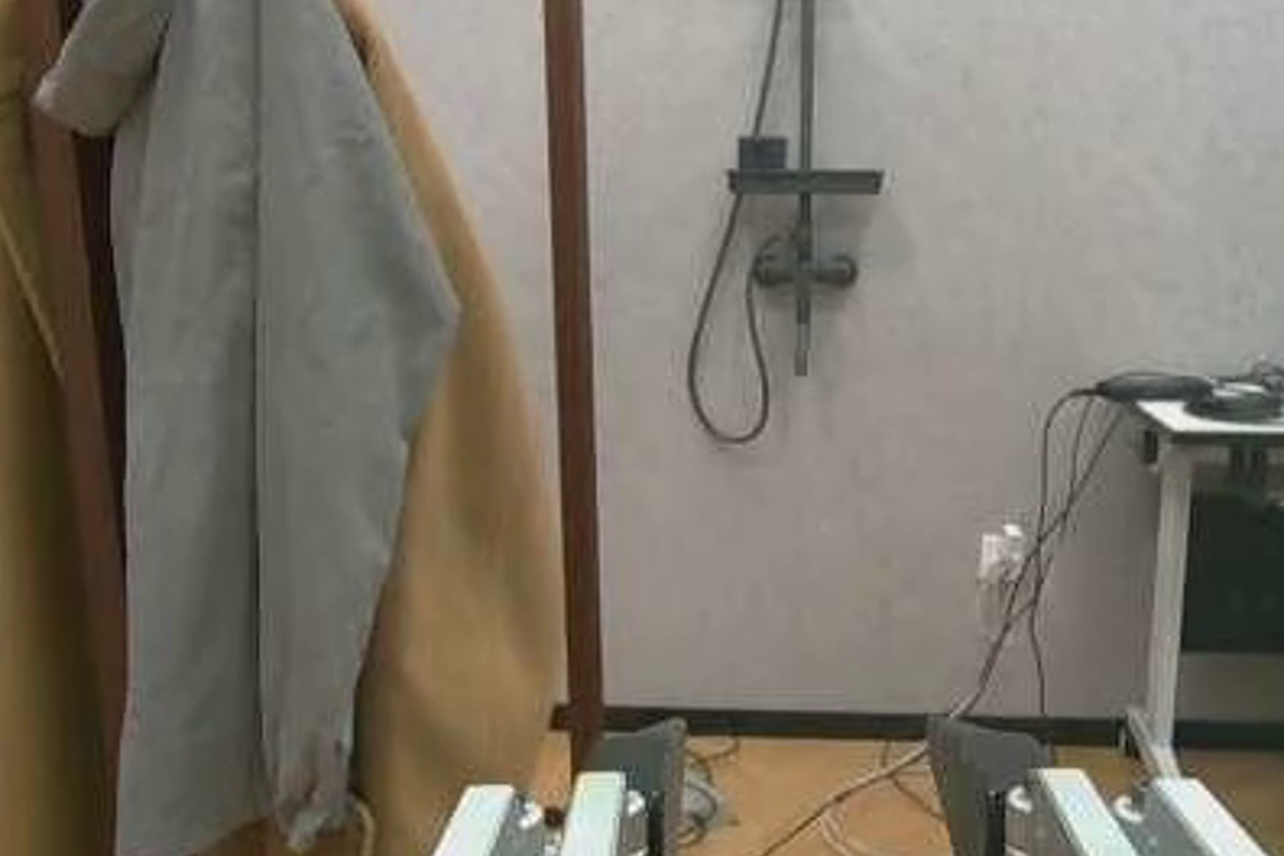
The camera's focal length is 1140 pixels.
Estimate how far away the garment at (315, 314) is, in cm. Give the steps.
True size: about 19.2 cm
Opposite edges: (126, 334), (451, 300)
Size in pixels = sqrt((451 - 126)^2 + (334 - 300)^2) = 327 px
Depth = focal length * true size / size in pixels = 1140 * 19.2 / 327 = 66.9 cm
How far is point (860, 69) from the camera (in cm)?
188.8
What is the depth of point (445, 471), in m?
0.70
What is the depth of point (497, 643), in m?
0.73
